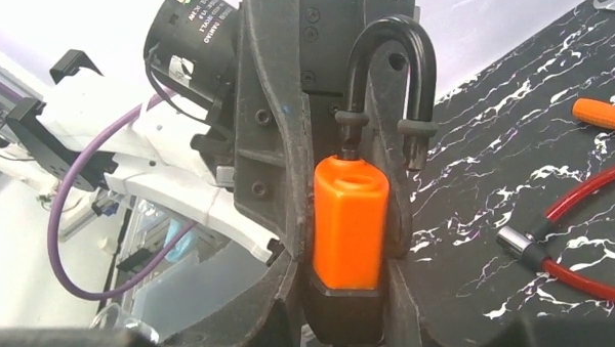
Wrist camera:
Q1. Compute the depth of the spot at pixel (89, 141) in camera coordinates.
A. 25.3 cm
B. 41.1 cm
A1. B. 41.1 cm

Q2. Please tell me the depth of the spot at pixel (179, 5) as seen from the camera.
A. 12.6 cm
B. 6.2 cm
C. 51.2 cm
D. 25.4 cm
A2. D. 25.4 cm

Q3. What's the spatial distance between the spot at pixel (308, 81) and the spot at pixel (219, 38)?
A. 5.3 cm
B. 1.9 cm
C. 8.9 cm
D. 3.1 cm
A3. C. 8.9 cm

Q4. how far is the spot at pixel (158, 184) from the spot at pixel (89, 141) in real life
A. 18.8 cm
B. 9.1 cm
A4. B. 9.1 cm

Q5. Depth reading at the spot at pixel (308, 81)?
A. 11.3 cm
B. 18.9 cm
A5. B. 18.9 cm

